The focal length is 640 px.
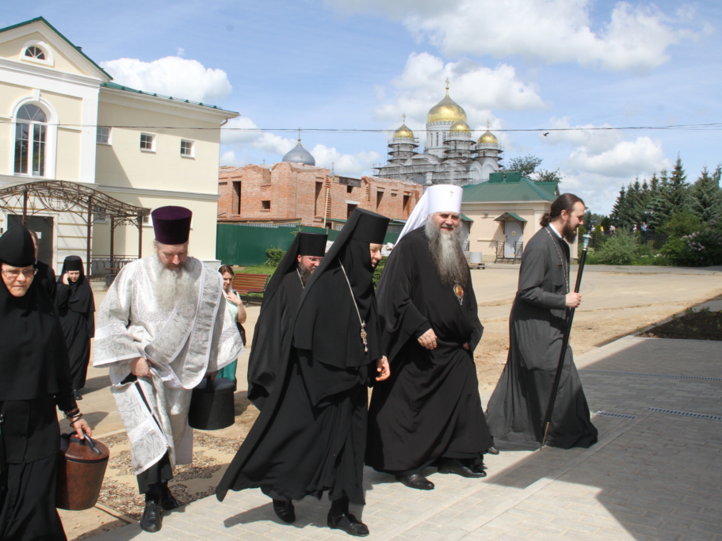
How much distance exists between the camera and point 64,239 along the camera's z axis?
2090 centimetres

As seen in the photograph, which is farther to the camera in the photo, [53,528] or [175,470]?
[175,470]

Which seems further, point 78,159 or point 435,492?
point 78,159

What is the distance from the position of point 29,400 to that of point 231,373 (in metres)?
4.07

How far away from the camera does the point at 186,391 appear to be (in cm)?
380

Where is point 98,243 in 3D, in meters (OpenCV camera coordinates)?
(-9.36, -0.96, 22.88)

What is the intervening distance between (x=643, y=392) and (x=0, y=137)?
63.5 ft

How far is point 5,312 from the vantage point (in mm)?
2722

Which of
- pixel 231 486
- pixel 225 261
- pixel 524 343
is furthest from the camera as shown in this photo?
pixel 225 261

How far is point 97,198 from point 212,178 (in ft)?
26.9

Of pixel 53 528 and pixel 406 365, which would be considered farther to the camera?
pixel 406 365

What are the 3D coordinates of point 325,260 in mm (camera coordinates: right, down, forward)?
(-203, -54, 3660)

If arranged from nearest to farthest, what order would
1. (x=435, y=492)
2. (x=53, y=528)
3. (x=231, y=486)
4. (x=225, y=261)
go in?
1. (x=53, y=528)
2. (x=231, y=486)
3. (x=435, y=492)
4. (x=225, y=261)

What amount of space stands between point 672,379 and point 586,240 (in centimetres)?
389

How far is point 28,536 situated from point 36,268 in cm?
116

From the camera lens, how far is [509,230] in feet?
148

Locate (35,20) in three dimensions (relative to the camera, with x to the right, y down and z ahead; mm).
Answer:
(-9851, -7574, 19378)

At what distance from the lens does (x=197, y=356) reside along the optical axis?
380 centimetres

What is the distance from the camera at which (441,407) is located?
4.35m

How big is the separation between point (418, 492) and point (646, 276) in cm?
2639

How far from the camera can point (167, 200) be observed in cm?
2543

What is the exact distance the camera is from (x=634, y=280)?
84.5 ft

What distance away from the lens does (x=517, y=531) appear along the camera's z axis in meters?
3.47
